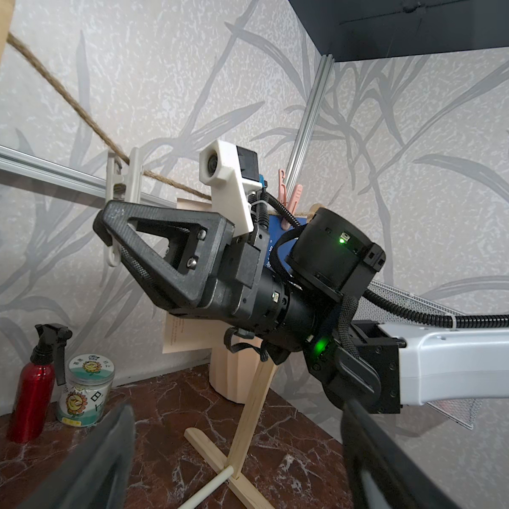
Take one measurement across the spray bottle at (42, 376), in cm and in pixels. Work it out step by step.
Physical size ≈ 19.0 cm
Edge pixels: (22, 443), (59, 324)
Apparent size = sqrt((59 - 22)^2 + (443 - 324)^2) = 125 px
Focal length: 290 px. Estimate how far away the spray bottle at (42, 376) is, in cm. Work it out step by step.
Distance = focal length * physical size / apparent size = 290 * 19.0 / 125 = 44.1 cm
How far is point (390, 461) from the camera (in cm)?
6.7
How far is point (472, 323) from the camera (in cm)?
26.9
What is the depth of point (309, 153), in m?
0.924
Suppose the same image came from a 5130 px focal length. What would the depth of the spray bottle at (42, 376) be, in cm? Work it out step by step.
Distance = focal length * physical size / apparent size = 5130 * 19.0 / 125 = 779.8 cm
